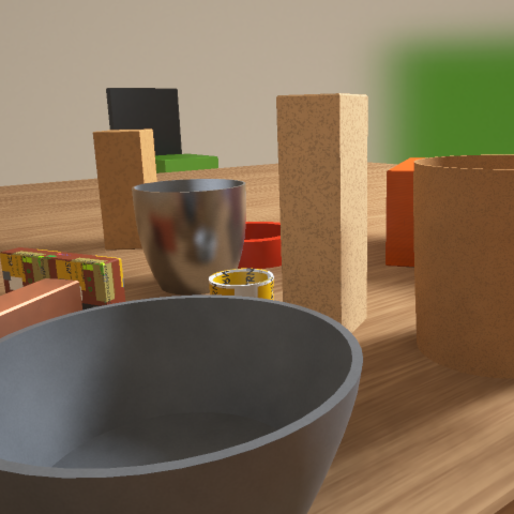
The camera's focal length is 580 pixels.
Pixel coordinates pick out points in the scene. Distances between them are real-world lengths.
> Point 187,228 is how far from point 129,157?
0.192 m
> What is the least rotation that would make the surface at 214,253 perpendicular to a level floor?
12 deg
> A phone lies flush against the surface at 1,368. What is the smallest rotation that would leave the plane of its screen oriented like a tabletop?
76 deg
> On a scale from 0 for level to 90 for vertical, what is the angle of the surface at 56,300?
90 deg
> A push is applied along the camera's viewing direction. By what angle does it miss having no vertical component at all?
14 deg
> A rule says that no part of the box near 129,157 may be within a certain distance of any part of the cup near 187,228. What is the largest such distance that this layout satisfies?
0.104 m
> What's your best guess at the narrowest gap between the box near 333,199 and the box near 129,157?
0.255 m
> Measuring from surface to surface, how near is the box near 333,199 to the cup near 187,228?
0.074 m
